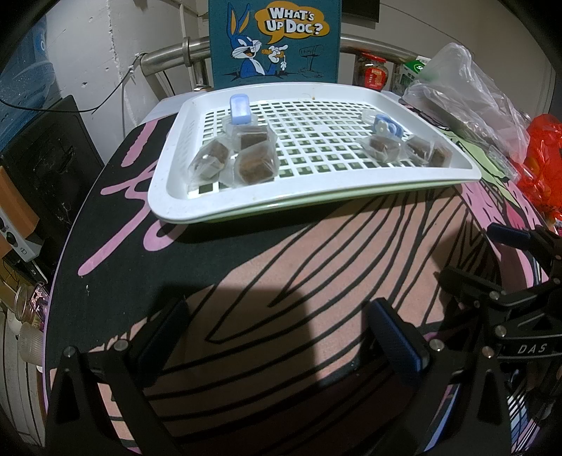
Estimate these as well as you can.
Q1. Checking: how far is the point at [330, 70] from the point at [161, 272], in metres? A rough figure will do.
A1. 0.47

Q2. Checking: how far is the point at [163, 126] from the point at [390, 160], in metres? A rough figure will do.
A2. 0.31

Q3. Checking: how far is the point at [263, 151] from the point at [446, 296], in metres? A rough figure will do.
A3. 0.17

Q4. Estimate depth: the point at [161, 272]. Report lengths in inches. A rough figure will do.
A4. 5

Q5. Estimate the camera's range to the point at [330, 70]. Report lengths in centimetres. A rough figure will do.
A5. 34

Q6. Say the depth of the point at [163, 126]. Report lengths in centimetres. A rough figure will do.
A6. 26

